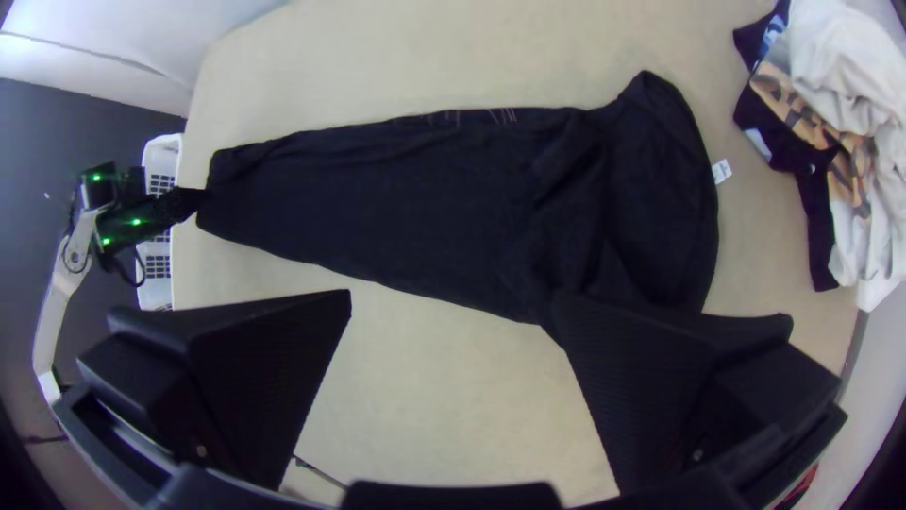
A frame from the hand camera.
Suppose a sheet of paper hides the photo's left half. Would most of the small white tag @ column 722, row 170 be hidden?
no
Which way should the camera pan to bring the small white tag @ column 722, row 170 to the middle of the frame: right or left?
right
